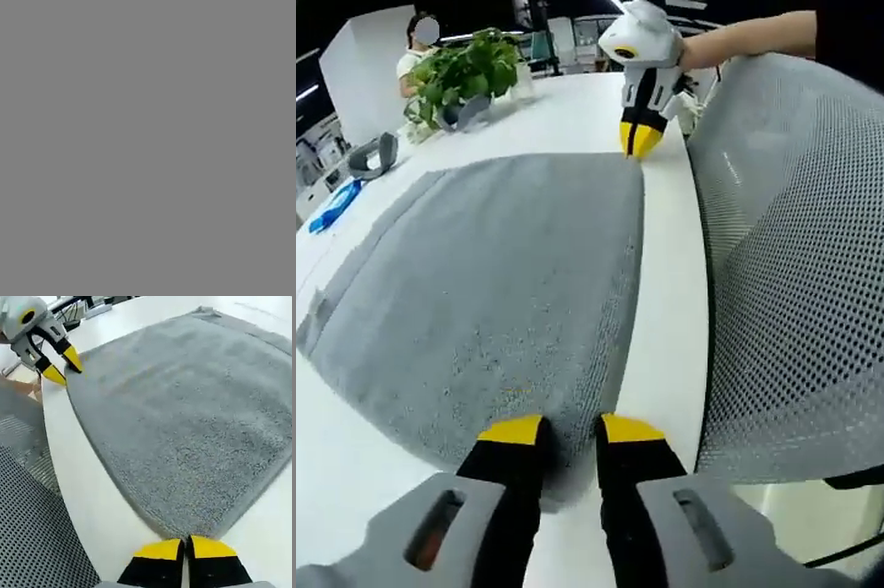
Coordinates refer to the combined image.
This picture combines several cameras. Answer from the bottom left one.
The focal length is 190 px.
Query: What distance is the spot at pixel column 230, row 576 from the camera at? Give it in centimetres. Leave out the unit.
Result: 5.5
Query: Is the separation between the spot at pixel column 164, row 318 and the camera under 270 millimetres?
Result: No.
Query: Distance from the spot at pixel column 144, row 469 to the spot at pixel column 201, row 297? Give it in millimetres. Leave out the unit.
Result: 656
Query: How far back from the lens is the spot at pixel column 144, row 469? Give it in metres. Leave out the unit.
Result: 0.158
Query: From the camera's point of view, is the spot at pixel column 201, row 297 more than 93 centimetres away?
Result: No.
